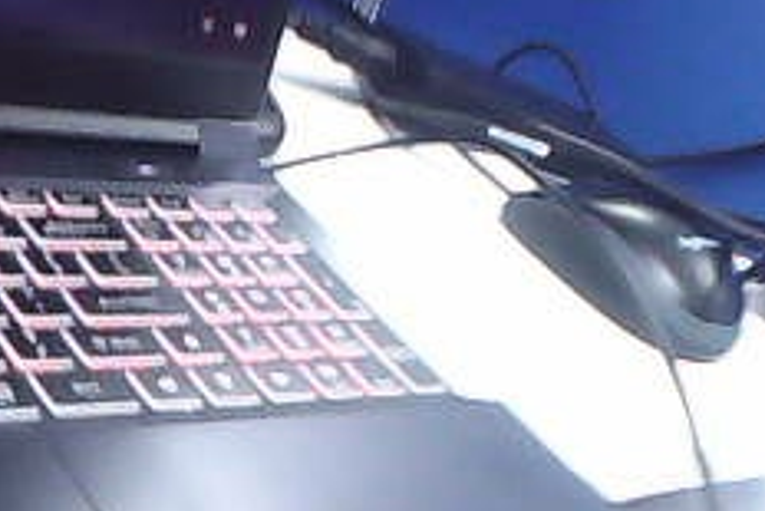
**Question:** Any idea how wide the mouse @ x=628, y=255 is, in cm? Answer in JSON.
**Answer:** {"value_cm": 4.4}

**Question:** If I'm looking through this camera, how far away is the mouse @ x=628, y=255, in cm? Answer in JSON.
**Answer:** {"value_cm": 54.4}

